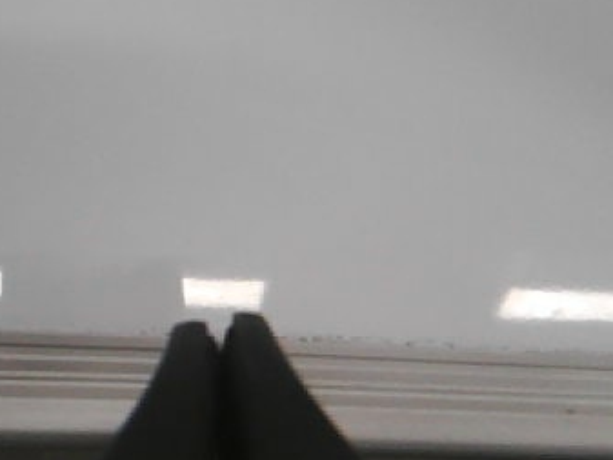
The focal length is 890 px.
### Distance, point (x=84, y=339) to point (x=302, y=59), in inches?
3.0 inches

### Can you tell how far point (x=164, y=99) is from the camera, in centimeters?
18.6 centimeters

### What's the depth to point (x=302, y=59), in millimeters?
194 millimeters

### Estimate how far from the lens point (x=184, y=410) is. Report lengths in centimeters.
9.1 centimeters

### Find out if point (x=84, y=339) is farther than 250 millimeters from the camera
nope

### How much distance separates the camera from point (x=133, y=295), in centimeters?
18.3 centimeters

